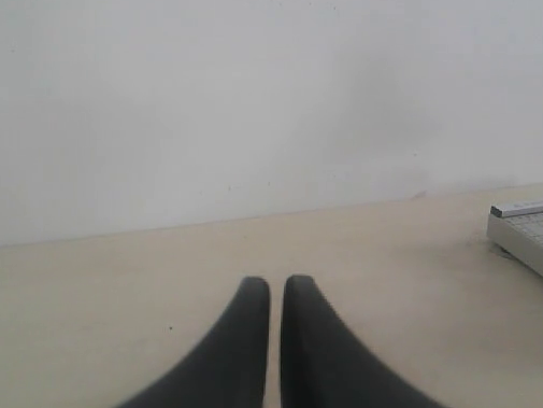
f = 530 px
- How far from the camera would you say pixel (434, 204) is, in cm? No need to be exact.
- The depth is 73 cm.
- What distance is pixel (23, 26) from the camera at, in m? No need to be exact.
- 0.56 m from the camera.
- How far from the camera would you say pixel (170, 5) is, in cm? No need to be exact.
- Roughly 58 cm from the viewpoint.
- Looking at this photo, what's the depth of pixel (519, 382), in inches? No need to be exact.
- 16 in, roughly.
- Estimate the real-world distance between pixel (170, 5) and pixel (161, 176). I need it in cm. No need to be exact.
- 20 cm or so.
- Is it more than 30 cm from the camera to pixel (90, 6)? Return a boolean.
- true
